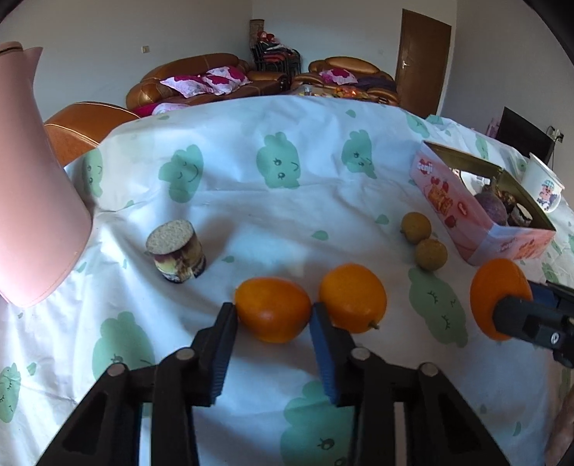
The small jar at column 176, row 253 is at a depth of 12.4 centimeters.
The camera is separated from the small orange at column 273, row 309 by 10.2 centimeters.
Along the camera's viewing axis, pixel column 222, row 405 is 8.8 centimeters out.
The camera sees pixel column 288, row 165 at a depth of 23.4 centimeters.
